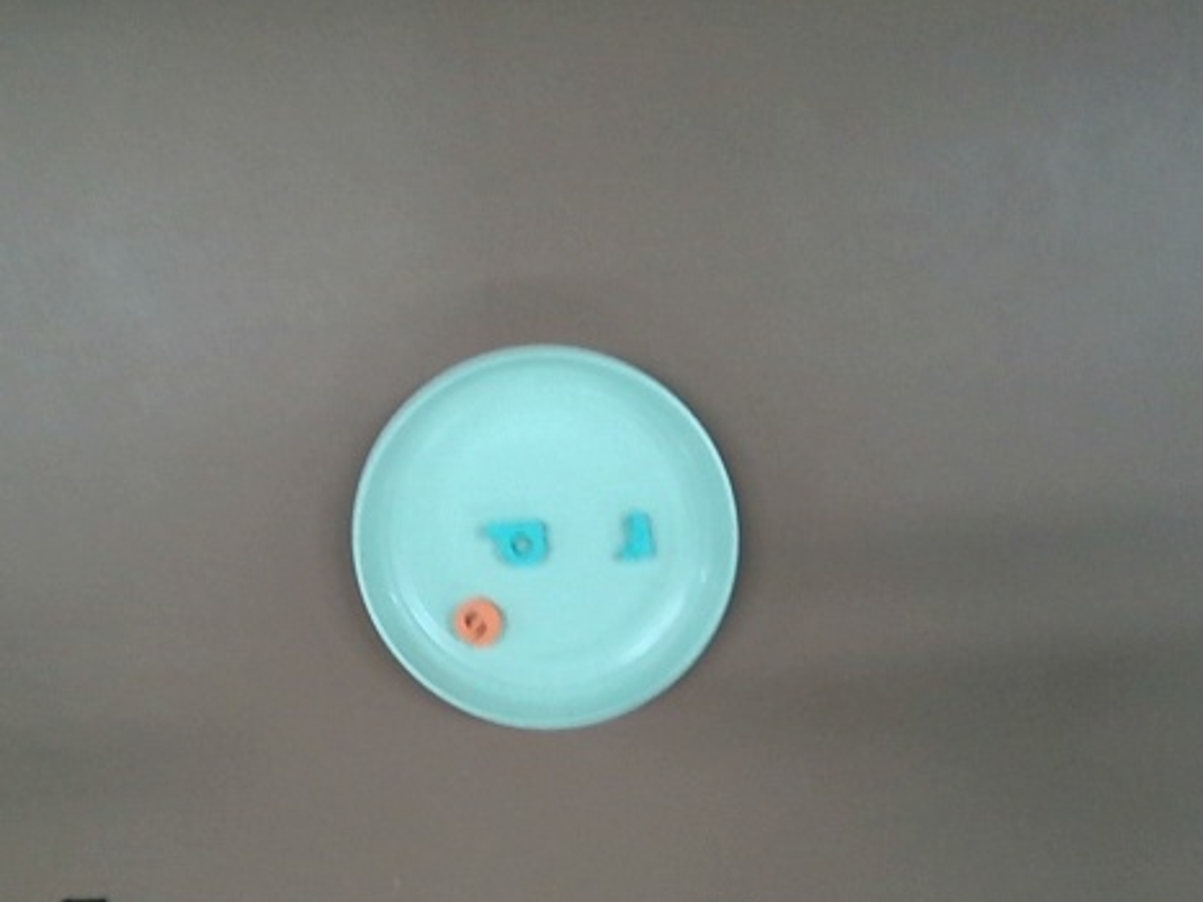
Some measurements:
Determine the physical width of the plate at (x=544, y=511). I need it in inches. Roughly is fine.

8

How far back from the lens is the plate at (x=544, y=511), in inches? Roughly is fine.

21

